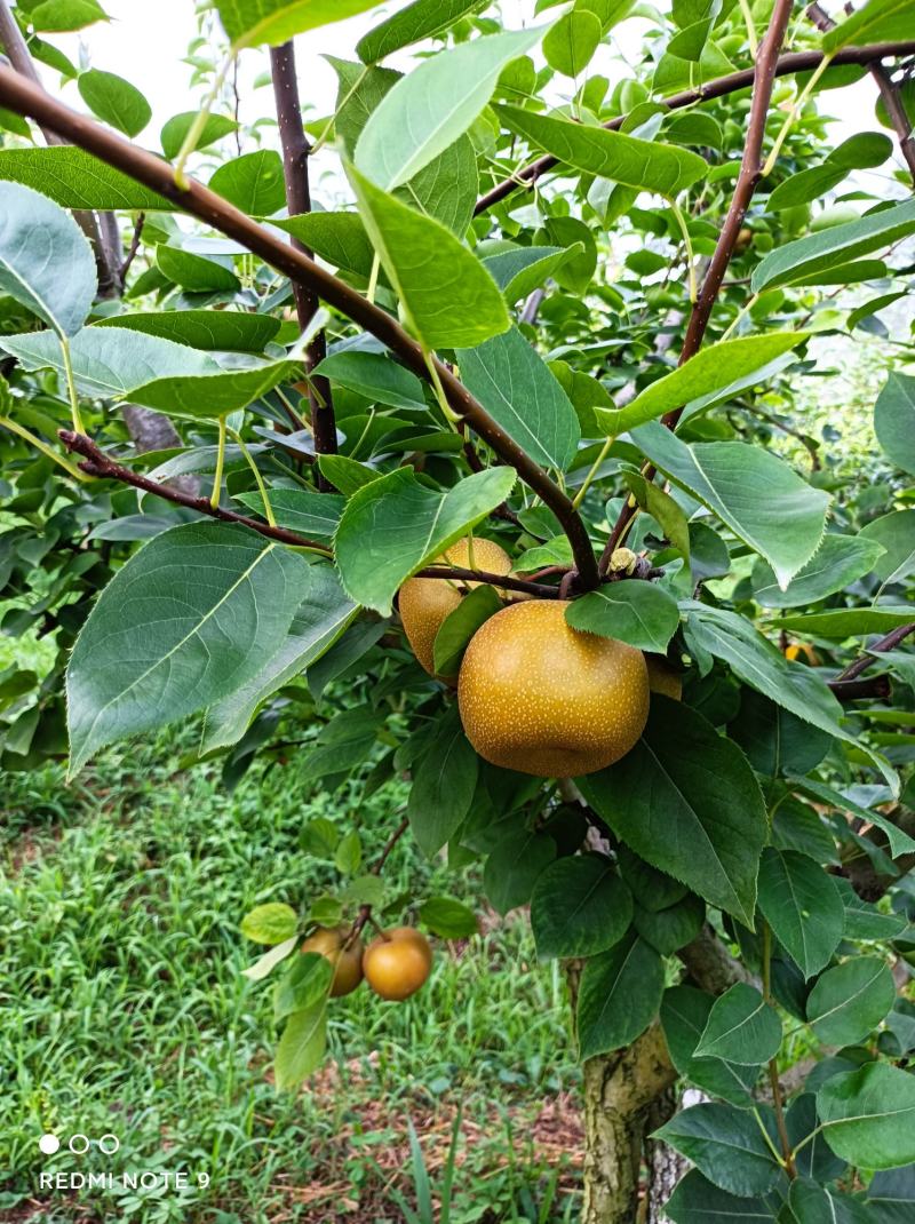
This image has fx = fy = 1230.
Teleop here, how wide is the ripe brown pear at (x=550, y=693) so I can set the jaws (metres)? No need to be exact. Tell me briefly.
Just about 0.08 metres.
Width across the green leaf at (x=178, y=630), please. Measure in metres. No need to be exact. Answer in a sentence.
My estimate is 0.07 metres.
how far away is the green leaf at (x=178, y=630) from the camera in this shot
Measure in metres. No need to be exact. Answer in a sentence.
It's about 0.51 metres away.
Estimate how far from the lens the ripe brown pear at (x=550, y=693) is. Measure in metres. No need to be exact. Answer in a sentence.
That's 0.57 metres.
